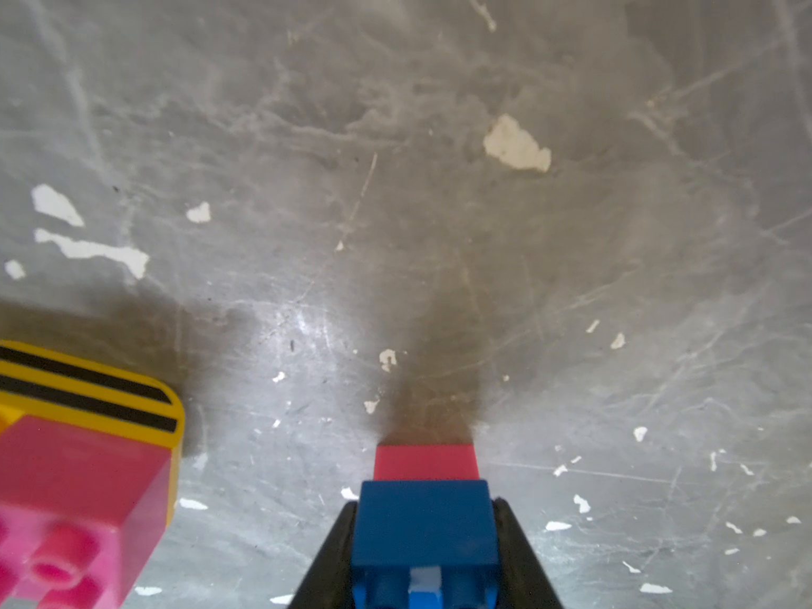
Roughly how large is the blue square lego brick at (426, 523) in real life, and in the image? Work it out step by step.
True span ≈ 3.0 cm
Edges: (355, 524), (494, 523)
Apparent span = √((494 − 355)² + (524 − 523)²) = 139 px
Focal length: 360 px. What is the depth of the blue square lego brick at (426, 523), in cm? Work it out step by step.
Distance = focal length × true span / apparent span = 360 × 3.0 / 139 = 7.8 cm
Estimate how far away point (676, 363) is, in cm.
9.1
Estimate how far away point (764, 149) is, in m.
0.07
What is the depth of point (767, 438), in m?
0.11
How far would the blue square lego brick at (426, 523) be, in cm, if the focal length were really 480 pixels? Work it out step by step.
Distance = focal length × true span / apparent span = 480 × 3.0 / 139 = 10.4 cm
